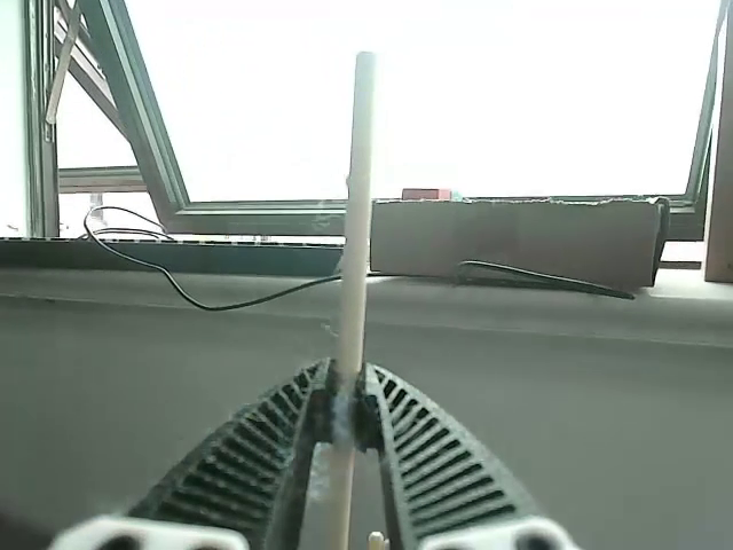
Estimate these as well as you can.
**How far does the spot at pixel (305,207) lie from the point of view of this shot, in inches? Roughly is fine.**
It's about 32in away.

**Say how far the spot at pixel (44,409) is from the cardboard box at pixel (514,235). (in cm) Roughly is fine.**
That's roughly 47cm.

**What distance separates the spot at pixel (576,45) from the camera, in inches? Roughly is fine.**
Roughly 24in.

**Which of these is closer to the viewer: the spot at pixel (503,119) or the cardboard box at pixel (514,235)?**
The cardboard box at pixel (514,235) is nearer the lens.

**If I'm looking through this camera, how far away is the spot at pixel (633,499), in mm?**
About 344mm.

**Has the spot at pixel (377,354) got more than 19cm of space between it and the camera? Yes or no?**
yes

